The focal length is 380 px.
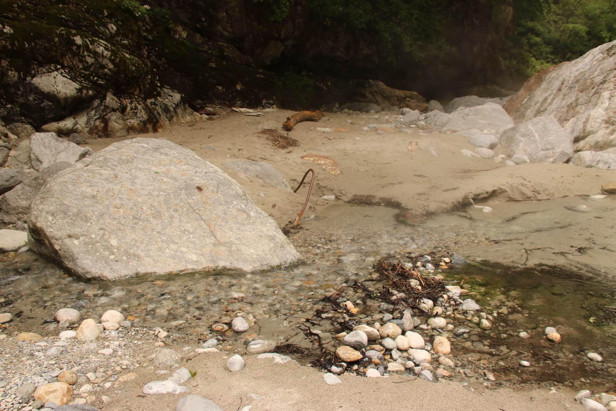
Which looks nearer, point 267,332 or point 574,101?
point 267,332

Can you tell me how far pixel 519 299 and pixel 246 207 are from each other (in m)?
2.05

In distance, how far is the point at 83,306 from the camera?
2.19 m

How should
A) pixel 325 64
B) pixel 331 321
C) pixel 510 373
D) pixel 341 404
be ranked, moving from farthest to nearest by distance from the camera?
1. pixel 325 64
2. pixel 331 321
3. pixel 510 373
4. pixel 341 404

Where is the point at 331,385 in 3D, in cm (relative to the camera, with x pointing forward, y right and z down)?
(162, 10, 76)

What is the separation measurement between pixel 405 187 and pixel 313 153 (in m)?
1.77

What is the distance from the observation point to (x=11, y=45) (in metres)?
5.01

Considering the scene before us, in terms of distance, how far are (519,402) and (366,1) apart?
11655 millimetres

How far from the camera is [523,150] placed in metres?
6.30

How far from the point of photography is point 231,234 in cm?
288

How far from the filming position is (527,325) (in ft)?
7.09

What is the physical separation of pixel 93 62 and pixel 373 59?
8469mm

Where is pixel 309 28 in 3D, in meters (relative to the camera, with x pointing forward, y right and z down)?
(10.77, 0.04, -4.97)

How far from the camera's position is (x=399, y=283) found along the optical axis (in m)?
2.66

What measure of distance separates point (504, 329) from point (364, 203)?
253cm

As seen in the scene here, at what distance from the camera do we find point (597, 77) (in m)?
6.61

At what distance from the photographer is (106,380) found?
1.56 meters

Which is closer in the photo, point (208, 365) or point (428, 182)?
point (208, 365)

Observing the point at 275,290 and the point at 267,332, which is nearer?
the point at 267,332

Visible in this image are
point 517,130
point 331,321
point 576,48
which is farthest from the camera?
point 576,48

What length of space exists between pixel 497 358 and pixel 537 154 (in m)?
5.23

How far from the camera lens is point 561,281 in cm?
266

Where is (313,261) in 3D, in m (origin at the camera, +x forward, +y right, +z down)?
(3.06, 0.05, 0.45)
